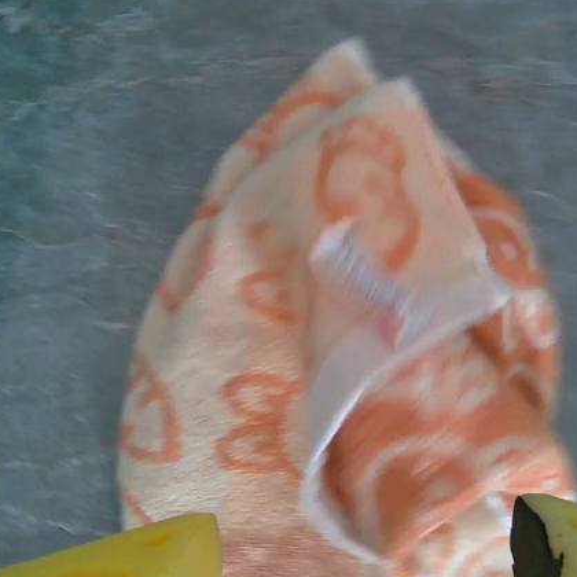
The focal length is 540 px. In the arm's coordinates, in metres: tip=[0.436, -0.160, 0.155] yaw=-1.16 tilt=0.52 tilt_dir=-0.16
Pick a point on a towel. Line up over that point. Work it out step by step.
Towel: at (344, 375)
Where the gripper would land: (280, 418)
Error right in the picture: about 0.014 m
Error up in the picture: about 0.019 m
Picture right, in the arm's axes = (cos(yaw), sin(yaw)) = (cos(-1.16), sin(-1.16)) = (0.399, -0.917)
Picture up, in the arm's axes = (-sin(yaw), cos(yaw)) = (0.917, 0.399)
Move = error right * picture right + error up * picture up = 0.014 * (0.399, -0.917) + 0.019 * (0.917, 0.399) = (0.023, -0.005) m
New position = tip + move = (0.436, -0.160) + (0.023, -0.005) = (0.459, -0.165) m
Distance to move = sqrt(0.023^2 + (-0.005)^2) = 0.024 m
Already lined up (within 0.02 m)? 0.024 >= 0.02, so no
